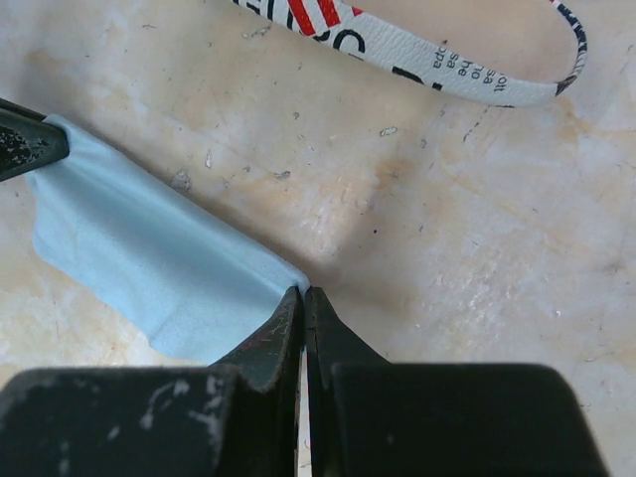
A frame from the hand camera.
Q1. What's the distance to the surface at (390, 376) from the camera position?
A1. 1.3 inches

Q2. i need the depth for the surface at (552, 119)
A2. 5.1 inches

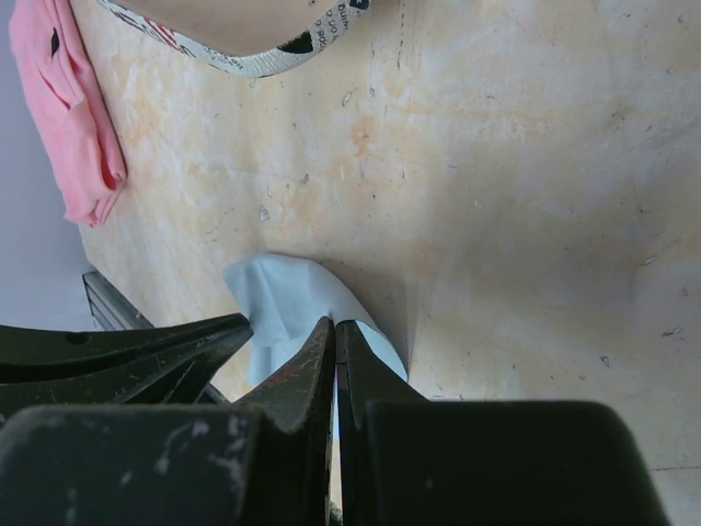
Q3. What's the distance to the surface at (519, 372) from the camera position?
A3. 5.2 inches

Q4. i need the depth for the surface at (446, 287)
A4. 5.7 inches

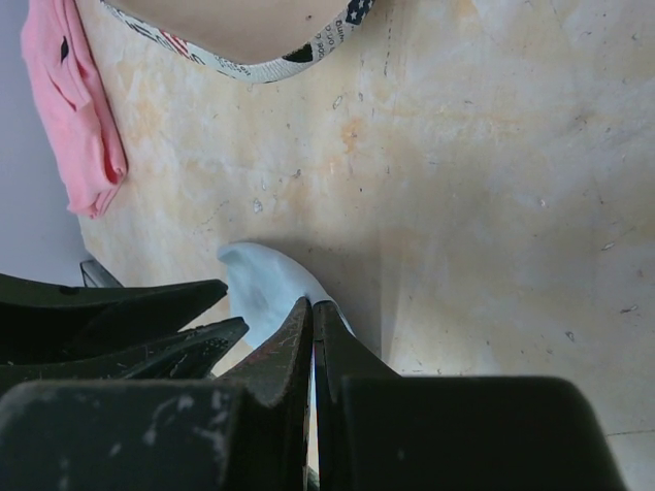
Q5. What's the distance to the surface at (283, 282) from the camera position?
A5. 8.0 inches

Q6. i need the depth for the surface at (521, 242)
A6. 4.8 inches

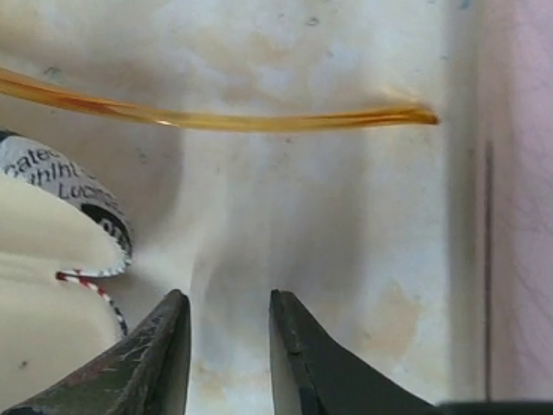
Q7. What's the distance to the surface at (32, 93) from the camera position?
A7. 6.0 inches

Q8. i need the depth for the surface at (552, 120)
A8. 4.0 inches

